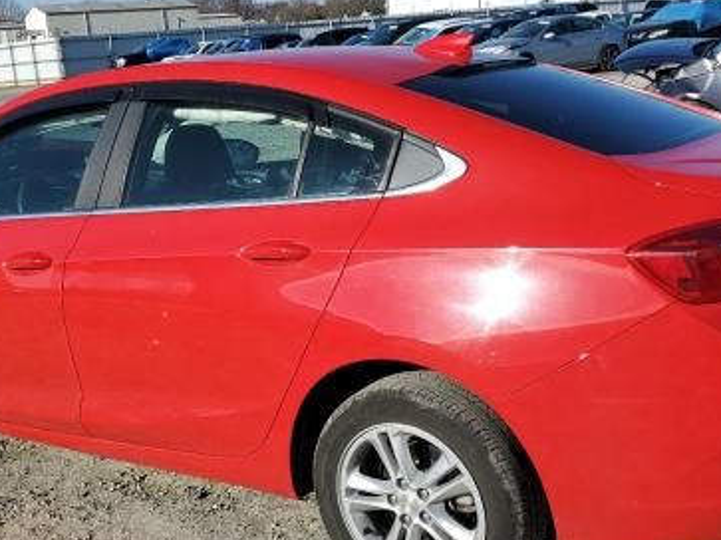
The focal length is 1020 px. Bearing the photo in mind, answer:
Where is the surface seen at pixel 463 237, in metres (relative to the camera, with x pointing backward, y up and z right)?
(-2.69, 0.09, 0.27)

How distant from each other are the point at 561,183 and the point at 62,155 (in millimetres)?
1914

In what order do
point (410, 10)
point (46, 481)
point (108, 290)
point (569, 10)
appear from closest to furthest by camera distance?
point (108, 290)
point (46, 481)
point (569, 10)
point (410, 10)

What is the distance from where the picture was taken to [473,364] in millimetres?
2645

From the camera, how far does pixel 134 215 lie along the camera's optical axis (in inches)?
133

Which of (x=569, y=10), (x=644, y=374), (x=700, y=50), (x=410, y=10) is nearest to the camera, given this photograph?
(x=644, y=374)

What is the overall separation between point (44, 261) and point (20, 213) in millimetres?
315

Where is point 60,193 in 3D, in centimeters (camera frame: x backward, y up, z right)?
(-363, 27, -108)

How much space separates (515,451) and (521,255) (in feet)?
1.74

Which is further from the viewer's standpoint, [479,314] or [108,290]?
[108,290]

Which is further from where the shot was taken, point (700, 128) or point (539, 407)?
point (700, 128)

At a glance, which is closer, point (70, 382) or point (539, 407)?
point (539, 407)

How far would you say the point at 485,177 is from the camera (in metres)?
2.75

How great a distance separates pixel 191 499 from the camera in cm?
384

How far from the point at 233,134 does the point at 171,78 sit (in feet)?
1.14

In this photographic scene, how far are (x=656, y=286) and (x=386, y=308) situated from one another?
711 millimetres

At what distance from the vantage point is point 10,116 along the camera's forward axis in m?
3.86

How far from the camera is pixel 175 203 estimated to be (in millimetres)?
3325

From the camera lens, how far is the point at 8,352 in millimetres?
3712

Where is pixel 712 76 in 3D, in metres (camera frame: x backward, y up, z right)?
(-9.20, 1.72, 3.13)

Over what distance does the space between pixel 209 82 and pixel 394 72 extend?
62cm

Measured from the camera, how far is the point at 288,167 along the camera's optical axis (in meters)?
3.13

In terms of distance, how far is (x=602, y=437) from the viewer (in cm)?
256
